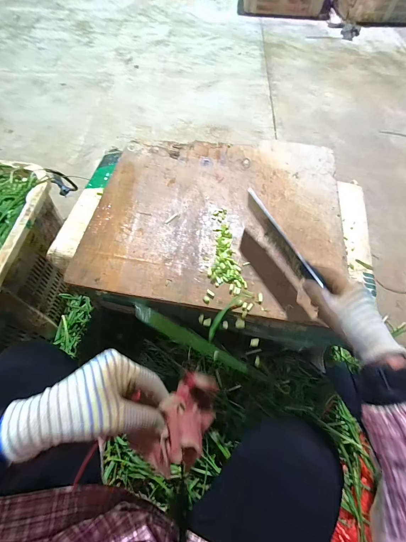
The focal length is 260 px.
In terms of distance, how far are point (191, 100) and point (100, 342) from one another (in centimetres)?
138.9

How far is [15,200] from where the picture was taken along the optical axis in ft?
2.018

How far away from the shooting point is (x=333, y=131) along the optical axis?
1371 mm

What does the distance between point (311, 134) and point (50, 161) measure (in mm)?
1310

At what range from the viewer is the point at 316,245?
1.743ft

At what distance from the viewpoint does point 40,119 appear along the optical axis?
1.413 meters

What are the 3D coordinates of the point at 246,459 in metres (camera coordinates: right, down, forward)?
(0.075, 0.323, 0.442)

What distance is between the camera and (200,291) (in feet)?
1.541

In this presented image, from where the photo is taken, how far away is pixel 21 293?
605mm

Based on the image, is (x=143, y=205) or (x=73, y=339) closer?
(x=143, y=205)

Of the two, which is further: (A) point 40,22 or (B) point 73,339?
(A) point 40,22

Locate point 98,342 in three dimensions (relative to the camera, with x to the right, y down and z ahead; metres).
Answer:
(-0.296, 0.204, 0.733)

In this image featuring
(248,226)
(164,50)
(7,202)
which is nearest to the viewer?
(248,226)

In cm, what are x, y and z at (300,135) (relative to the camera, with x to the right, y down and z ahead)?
(51.4, -71.3, 136.4)

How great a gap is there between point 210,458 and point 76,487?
0.330m

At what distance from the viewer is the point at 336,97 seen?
150.6cm

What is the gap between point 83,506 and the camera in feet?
1.176

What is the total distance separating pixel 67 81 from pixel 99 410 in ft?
6.326

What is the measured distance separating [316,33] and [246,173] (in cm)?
230.0

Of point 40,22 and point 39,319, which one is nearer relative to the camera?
point 39,319

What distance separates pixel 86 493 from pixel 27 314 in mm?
419

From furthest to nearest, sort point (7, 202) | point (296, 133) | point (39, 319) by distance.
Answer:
point (296, 133)
point (39, 319)
point (7, 202)

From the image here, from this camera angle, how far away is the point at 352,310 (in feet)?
1.096
